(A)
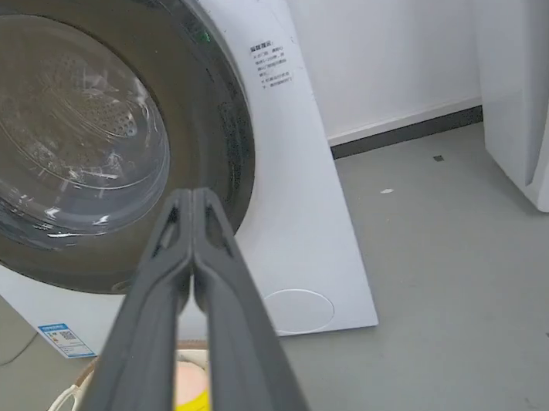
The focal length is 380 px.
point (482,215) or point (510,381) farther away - Point (482,215)
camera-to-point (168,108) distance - 14 inches
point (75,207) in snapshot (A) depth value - 20 inches
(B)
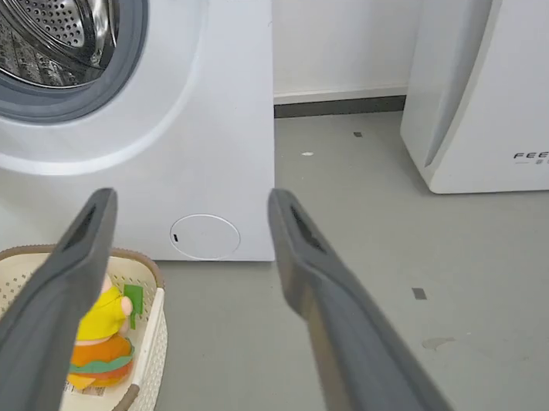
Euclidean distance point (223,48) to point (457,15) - 16 inches
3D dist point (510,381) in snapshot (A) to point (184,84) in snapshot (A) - 22 inches
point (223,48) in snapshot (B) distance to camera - 16 inches
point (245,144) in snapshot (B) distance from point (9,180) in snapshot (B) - 14 inches
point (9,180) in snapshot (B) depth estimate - 20 inches
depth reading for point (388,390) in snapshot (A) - 23 inches
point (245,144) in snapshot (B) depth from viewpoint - 19 inches
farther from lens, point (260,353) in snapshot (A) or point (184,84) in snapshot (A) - Point (184,84) in snapshot (A)
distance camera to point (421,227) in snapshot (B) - 30 inches
